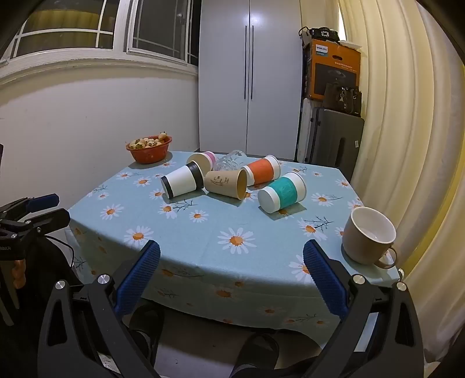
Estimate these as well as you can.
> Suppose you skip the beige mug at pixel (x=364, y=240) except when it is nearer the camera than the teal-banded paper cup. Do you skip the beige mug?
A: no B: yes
A
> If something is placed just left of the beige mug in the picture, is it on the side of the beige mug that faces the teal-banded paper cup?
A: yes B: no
A
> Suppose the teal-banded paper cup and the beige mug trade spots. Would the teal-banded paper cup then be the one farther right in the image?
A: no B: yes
B
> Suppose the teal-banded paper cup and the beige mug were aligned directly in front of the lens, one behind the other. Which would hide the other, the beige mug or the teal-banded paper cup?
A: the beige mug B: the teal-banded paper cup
A
